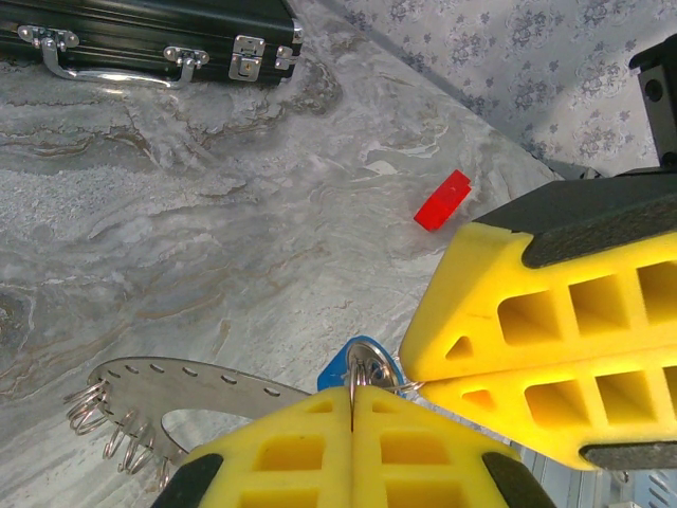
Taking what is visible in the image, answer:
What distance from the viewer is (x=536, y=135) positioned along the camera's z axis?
0.614m

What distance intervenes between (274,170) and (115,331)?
18.0 centimetres

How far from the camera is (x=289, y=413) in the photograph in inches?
3.04

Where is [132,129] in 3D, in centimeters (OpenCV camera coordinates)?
(-16.3, -9.6, 31.7)

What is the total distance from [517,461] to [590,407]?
3.0cm

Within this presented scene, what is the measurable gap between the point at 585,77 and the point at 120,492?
64.9 centimetres

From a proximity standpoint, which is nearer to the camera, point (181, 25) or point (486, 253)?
point (486, 253)

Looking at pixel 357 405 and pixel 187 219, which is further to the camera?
pixel 187 219

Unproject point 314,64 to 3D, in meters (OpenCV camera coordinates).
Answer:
(-0.033, -0.220, 0.477)

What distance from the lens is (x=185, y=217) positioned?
29.0 cm

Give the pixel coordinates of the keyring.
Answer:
(190, 386)

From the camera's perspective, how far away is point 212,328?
0.251m

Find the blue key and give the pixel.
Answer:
(334,370)

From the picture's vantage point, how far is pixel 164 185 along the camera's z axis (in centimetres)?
29.8

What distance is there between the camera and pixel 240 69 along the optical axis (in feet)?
1.205

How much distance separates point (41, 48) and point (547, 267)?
0.363 meters

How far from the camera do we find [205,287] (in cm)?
26.5

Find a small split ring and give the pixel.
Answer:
(362, 370)

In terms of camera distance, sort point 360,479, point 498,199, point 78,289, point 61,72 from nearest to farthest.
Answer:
point 360,479
point 78,289
point 61,72
point 498,199

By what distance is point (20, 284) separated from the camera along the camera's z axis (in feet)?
0.736
